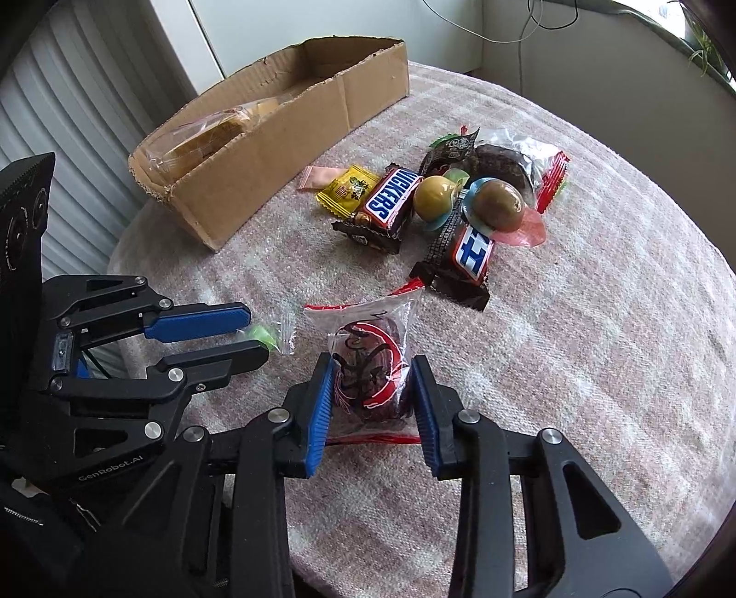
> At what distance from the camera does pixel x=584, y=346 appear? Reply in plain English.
From the lens, pixel x=584, y=346 is about 11.8 cm away.
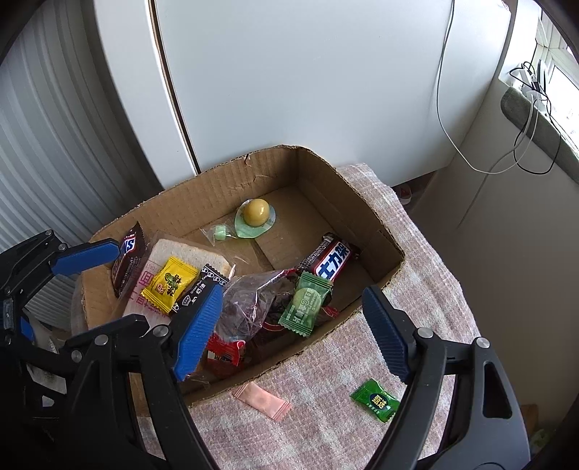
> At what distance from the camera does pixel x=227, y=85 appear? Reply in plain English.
From the lens, pixel x=227, y=85 is about 15.5 cm away.
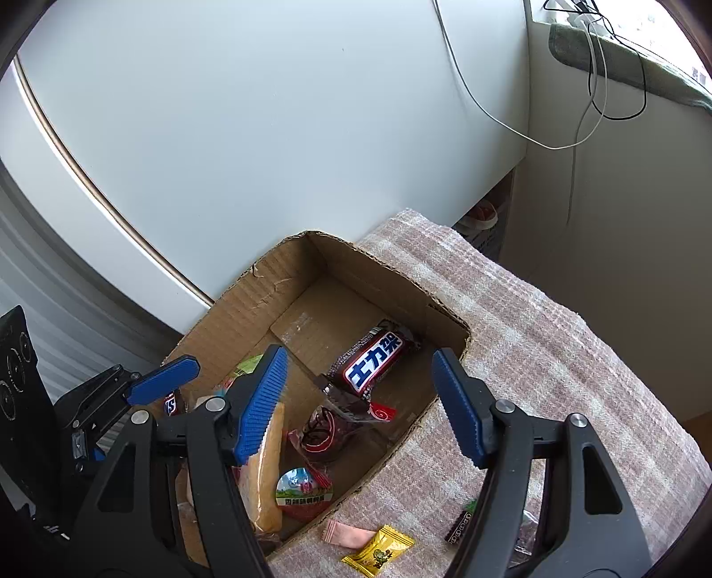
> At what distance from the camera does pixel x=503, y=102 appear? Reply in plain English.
From the lens, pixel x=503, y=102 is about 32.2 cm away.
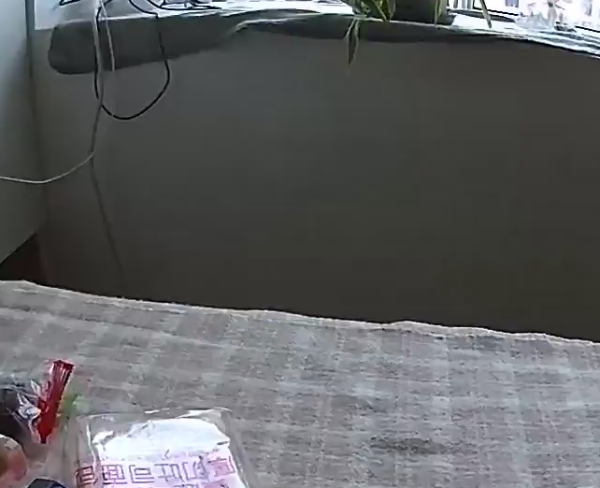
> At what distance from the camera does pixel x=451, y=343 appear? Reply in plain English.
From the lens, pixel x=451, y=343 is about 39.5 cm away.
